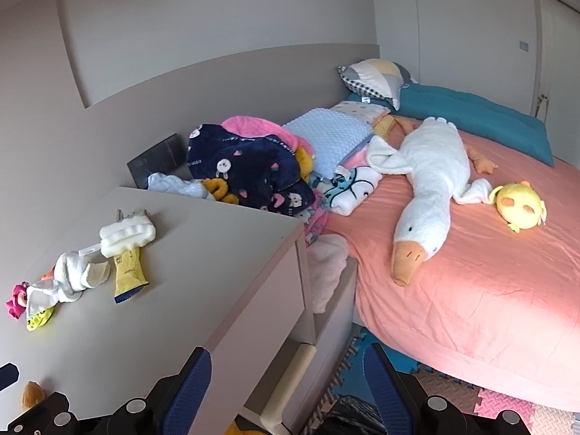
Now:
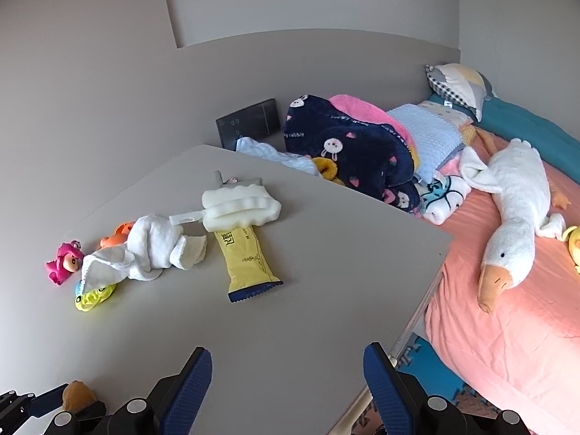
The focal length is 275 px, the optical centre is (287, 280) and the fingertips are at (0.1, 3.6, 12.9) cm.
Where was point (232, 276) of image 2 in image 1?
[116, 286]
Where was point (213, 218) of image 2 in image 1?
[107, 247]
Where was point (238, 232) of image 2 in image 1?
[126, 254]
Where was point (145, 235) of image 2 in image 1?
[63, 267]
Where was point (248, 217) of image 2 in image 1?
[131, 242]
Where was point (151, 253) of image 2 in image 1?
[69, 280]
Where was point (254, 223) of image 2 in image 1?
[138, 245]
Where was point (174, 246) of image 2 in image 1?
[83, 272]
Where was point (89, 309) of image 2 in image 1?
[36, 329]
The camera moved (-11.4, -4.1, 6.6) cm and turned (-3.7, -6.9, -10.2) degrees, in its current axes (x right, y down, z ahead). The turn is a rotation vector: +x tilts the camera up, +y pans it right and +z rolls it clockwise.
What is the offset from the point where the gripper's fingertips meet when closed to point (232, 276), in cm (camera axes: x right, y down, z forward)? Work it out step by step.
Same point in image 1: (116, 286)
Lens distortion: too large to triangulate
Estimated depth ≈ 23.4 cm
Right of the camera = (x - centre x) * depth / focal length = (232 - 287) * 23.4 / 275 = -4.7 cm
Down from the camera = (y - centre y) * depth / focal length = (276 - 280) * 23.4 / 275 = -0.3 cm
Offset = (right, down, depth) - fingertips = (-4.7, -0.3, 23.4) - (0.1, 3.6, 12.9) = (-4.8, -3.9, 10.5) cm
Between the fingers? no
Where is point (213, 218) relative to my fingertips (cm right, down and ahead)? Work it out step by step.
Same point in image 1: (107, 247)
Lens distortion: too large to triangulate
Estimated depth ≈ 26.2 cm
Right of the camera ≈ -7.3 cm
Down from the camera ≈ -6.1 cm
Offset = (right, down, depth) - fingertips = (-7.3, -6.1, 26.2) - (0.1, 3.6, 12.9) = (-7.4, -9.7, 13.3) cm
Between the fingers? no
